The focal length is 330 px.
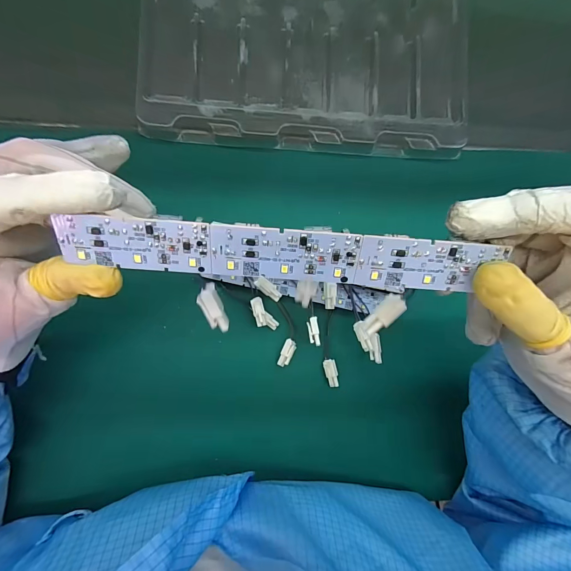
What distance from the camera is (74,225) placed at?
0.136m

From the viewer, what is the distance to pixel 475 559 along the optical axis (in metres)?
0.235

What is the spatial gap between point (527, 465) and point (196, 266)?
0.247 m

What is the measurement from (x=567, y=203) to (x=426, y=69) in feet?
0.938

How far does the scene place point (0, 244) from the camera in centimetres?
14.9

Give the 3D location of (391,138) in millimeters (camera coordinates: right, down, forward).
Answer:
(104, -144, 328)

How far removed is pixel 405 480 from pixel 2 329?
0.349 m

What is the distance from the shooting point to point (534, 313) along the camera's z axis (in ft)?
0.451

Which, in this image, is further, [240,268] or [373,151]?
[373,151]

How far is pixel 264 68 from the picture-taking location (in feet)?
1.084

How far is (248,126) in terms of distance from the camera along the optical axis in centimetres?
30.5

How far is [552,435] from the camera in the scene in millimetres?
191

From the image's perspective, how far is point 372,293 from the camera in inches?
12.99

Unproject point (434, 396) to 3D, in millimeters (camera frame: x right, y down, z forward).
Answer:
(152, 113, 340)

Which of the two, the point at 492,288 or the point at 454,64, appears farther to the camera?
the point at 454,64

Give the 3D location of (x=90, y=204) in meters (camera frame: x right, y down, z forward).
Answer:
(-0.076, -0.032, 0.131)

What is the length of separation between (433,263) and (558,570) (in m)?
0.259

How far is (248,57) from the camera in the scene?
327mm

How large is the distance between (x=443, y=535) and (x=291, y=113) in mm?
375

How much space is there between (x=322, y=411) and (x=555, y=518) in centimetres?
19.7

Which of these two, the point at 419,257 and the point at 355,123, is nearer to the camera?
the point at 419,257
